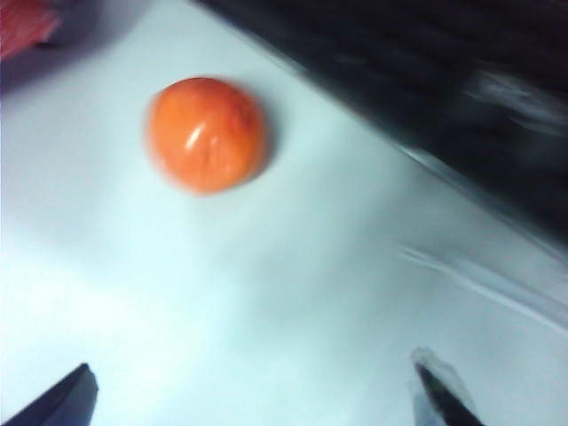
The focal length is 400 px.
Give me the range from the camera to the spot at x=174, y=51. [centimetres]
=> Looks like 35.2 centimetres.
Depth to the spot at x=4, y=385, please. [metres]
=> About 0.320 metres.
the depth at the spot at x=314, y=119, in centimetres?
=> It's roughly 29.4 centimetres from the lens.
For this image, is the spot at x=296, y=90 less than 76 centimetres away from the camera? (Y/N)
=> Y
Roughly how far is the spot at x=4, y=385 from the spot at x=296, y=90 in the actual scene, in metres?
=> Around 0.327 metres, point to point.
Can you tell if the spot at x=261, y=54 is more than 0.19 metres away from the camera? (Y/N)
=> Y
